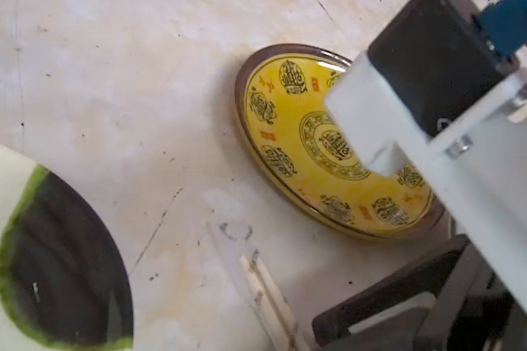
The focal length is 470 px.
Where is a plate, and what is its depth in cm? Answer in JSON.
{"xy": [297, 145], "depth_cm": 28.5}
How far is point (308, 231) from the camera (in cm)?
25.4
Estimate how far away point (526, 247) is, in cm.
12.2
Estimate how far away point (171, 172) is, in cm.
23.5
